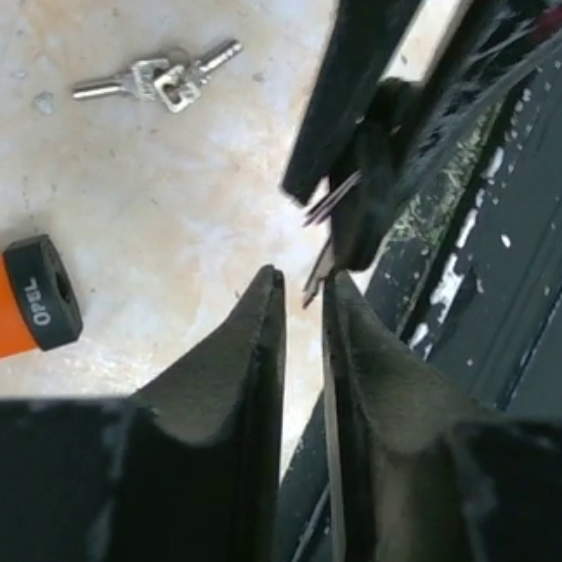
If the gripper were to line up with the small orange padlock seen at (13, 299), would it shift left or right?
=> left
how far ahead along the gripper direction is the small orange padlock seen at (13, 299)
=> around 61 millimeters
